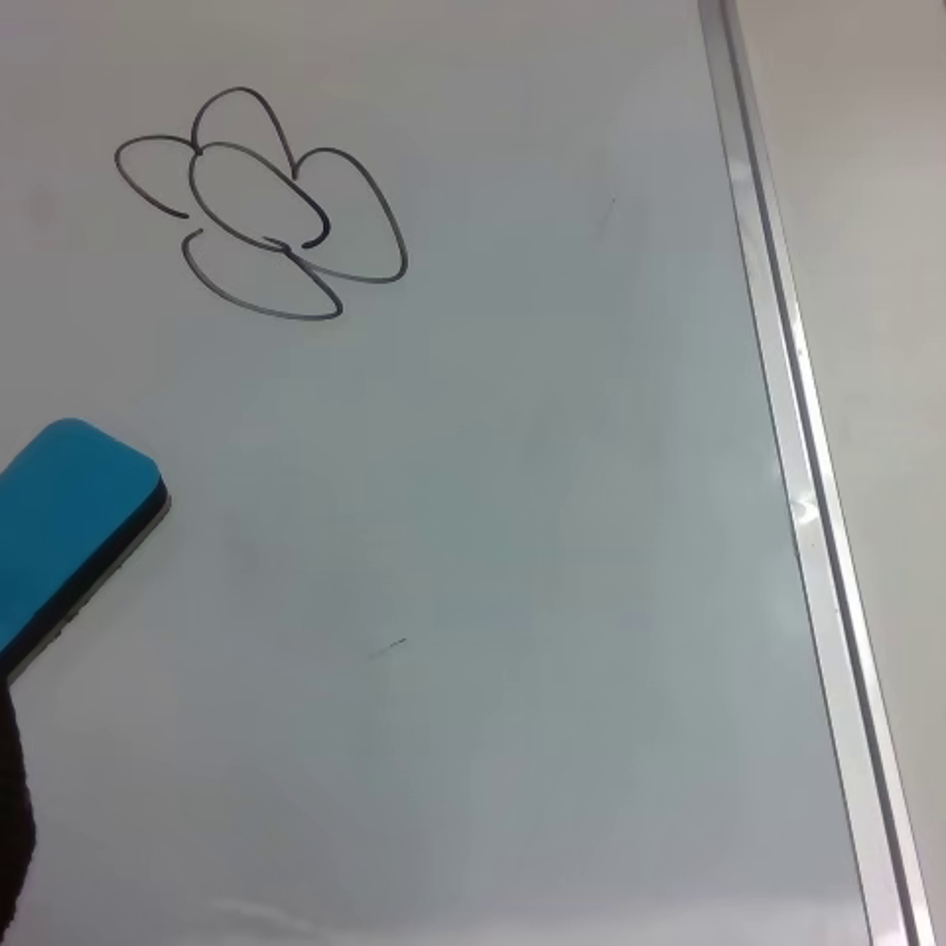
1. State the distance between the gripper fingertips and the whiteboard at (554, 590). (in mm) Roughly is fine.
309 mm
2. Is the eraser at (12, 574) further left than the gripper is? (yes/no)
Yes
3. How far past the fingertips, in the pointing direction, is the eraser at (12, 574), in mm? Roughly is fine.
265 mm
